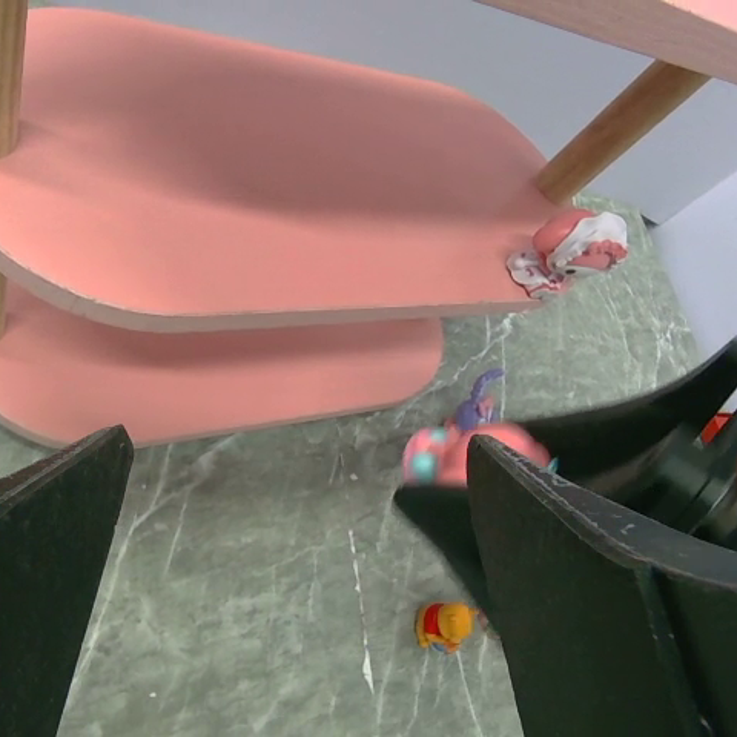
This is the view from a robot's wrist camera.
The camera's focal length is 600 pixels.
Input: Quick one: fingertip distance to the pink-white toy seen at (582, 244)?
Output: 24.0 centimeters
Input: is the wooden post seen at (664, 85) left of the jaws
Output: no
Input: Hey, is the bottom tier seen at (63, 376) within 70 centimeters of your fingertips right now?
Output: yes
Input: Please report the distance between the lens and the wooden post seen at (664, 85).
Output: 34.4 centimeters
